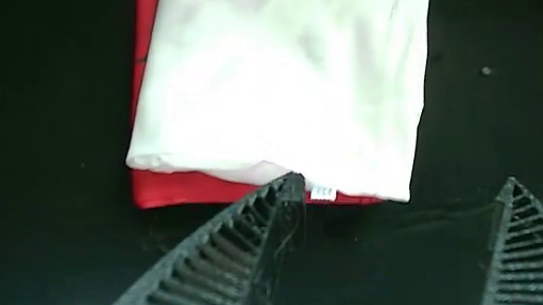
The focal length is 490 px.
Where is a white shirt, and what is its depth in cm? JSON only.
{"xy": [281, 76], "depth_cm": 30.0}
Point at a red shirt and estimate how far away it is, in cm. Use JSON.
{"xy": [157, 187], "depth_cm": 28.0}
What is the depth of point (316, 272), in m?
0.317
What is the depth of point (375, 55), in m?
0.318
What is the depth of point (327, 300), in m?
0.314
